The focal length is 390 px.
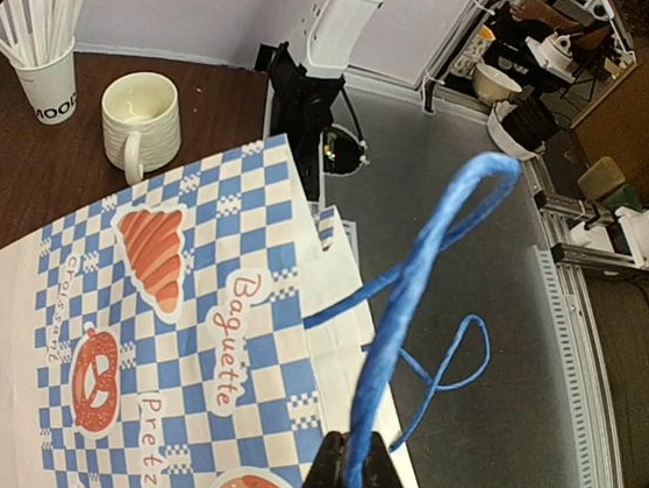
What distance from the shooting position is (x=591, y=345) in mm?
541

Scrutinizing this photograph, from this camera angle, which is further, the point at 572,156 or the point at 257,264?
the point at 572,156

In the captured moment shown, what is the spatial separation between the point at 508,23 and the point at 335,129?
0.894 metres

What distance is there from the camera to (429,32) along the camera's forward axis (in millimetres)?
598

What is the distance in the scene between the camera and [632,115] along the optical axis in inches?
74.37

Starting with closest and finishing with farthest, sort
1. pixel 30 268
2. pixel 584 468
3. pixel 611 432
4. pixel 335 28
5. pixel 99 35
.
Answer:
pixel 30 268
pixel 335 28
pixel 584 468
pixel 611 432
pixel 99 35

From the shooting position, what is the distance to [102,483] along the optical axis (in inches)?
5.35

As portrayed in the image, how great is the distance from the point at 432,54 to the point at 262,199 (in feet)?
2.016

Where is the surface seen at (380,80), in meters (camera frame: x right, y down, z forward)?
(0.101, -0.300, 0.675)

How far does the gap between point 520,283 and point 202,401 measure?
540 millimetres

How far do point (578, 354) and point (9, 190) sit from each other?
85.3cm

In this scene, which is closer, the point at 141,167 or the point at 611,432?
the point at 141,167

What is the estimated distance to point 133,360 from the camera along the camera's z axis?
0.505 feet

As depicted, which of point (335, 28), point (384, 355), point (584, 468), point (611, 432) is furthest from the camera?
point (611, 432)

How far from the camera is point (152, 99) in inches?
17.28

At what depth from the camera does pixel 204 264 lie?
6.34 inches

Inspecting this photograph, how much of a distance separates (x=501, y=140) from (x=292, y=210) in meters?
0.653

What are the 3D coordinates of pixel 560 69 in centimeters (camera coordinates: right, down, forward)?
(72.7, -55.0, 98.5)

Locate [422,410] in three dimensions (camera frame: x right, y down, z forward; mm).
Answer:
(109, 187, 404)

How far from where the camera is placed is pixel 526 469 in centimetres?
40.6

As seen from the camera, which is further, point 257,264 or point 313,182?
point 313,182

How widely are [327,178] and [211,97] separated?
0.716 ft

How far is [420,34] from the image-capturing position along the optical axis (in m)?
0.602
